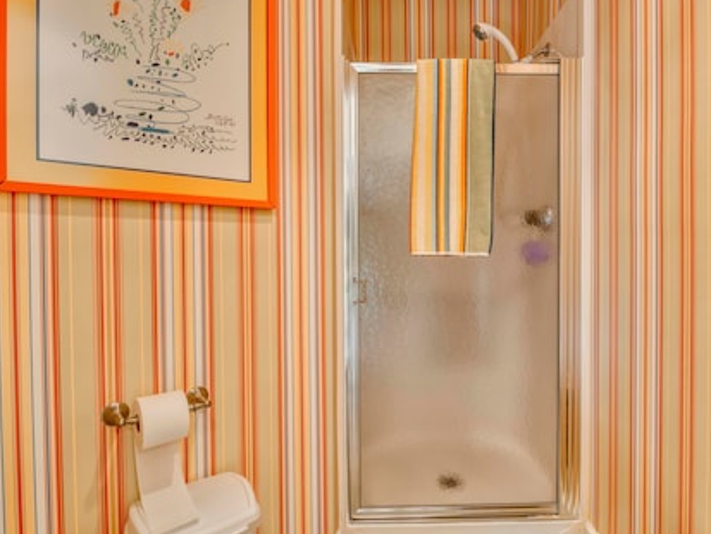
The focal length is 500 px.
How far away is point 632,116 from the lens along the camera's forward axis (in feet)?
4.30

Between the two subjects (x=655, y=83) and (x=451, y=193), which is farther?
(x=451, y=193)

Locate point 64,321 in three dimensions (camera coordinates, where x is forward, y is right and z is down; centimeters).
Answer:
(126, -68, 13)

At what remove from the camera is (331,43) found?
5.31ft

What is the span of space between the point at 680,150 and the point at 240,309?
49.0 inches

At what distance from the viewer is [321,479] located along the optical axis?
1.63 m

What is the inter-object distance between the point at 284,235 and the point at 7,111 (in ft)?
2.36

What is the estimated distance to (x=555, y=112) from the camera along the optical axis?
5.59 feet

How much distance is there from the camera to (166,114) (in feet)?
4.51

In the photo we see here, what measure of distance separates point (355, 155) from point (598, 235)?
87 cm

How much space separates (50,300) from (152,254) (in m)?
0.25

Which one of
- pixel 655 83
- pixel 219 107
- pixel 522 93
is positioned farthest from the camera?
pixel 522 93

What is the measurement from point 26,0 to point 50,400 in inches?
35.7

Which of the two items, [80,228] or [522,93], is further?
[522,93]

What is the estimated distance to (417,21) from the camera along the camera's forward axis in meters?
2.53

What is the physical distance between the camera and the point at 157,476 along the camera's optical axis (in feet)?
4.36

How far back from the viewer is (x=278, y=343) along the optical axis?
1582 millimetres

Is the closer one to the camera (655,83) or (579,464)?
(655,83)

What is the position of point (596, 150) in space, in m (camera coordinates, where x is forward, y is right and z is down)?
(1.56, 0.80, -0.39)

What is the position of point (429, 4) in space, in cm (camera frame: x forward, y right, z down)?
(252, 39, -136)

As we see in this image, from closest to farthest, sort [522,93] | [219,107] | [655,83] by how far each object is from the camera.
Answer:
[655,83], [219,107], [522,93]

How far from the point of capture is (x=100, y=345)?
1.31 m

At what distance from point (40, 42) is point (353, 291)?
1073 mm
